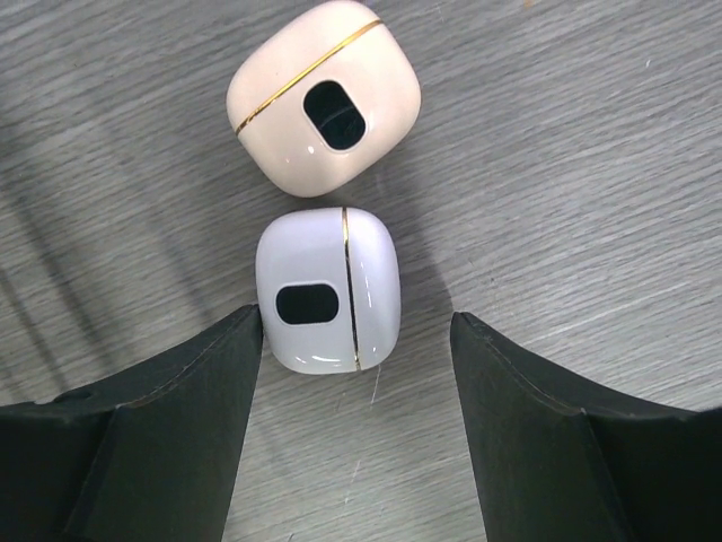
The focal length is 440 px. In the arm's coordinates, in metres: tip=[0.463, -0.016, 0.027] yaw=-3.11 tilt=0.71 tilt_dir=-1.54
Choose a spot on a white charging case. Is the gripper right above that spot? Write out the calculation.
White charging case: pixel (327, 265)
Spot straight below the gripper: (354, 323)
Error right in the picture ≈ -0.007 m
Error up in the picture ≈ 0.022 m
Picture right, in the arm's axes = (cos(yaw), sin(yaw)) = (cos(-3.11), sin(-3.11)) = (-1.000, -0.032)
Picture up, in the arm's axes = (-sin(yaw), cos(yaw)) = (0.032, -1.000)
Move = error right · picture right + error up · picture up = -0.007 · (-1.000, -0.032) + 0.022 · (0.032, -1.000) = (0.008, -0.022) m
Goal = tip + move = (0.463, -0.016) + (0.008, -0.022) = (0.471, -0.038) m
Distance to move = √(0.008² + (-0.022)²) = 0.023 m
Lined up (within 0.02 m)? 0.023 ≥ 0.02, so no
